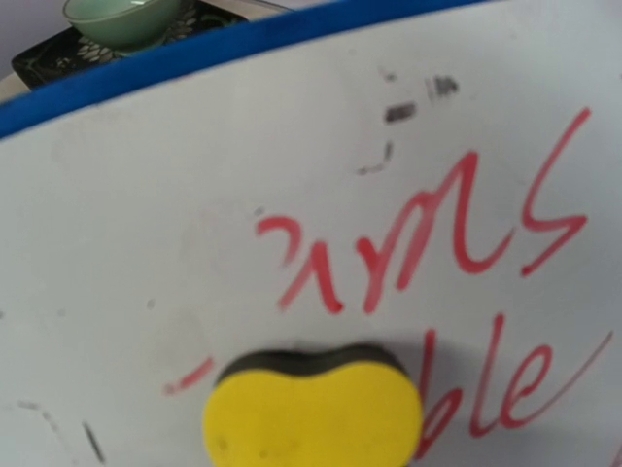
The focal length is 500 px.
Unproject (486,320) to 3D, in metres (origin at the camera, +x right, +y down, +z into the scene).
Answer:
(0.040, 0.019, 0.107)

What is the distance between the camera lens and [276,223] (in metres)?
0.086

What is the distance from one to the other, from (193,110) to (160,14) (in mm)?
406

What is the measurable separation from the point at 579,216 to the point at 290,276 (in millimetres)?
67

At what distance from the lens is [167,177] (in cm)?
7.8

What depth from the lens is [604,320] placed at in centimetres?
11.5

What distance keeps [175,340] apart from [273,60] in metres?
0.051

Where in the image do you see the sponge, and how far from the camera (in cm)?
[313, 413], 7.6 cm

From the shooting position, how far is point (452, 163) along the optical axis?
92 millimetres

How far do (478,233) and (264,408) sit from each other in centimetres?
5.5

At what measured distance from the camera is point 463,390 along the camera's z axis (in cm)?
11.2

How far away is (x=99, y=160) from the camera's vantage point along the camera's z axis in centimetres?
7.4

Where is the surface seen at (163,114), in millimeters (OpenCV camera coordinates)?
(-22, -18, 74)

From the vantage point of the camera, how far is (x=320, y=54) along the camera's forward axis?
7.8 cm

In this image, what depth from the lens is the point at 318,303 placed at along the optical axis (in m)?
0.092
